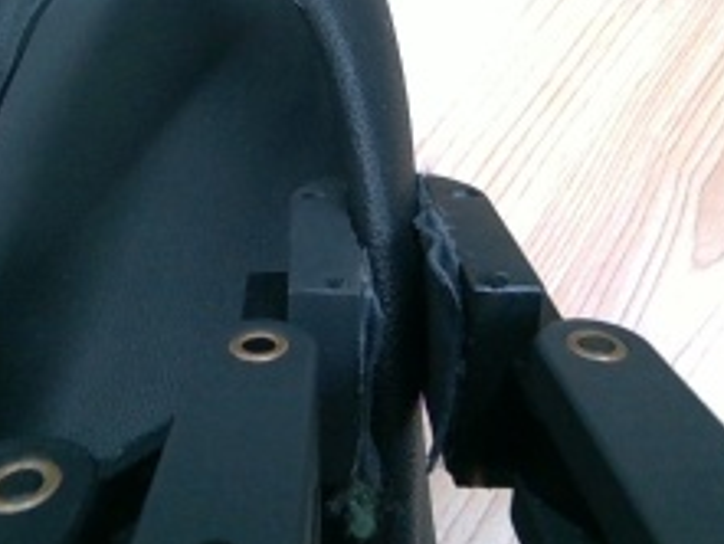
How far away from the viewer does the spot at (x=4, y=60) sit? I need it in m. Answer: Maybe 0.088 m.
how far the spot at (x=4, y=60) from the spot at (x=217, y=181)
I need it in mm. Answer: About 59 mm, straight-line.
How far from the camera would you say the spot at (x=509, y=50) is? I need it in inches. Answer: Maybe 8.0 in.
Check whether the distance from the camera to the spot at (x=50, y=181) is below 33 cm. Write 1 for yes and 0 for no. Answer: 1
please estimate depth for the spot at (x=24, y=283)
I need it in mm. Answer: Its depth is about 136 mm.
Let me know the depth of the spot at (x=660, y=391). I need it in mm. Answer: Depth: 69 mm.
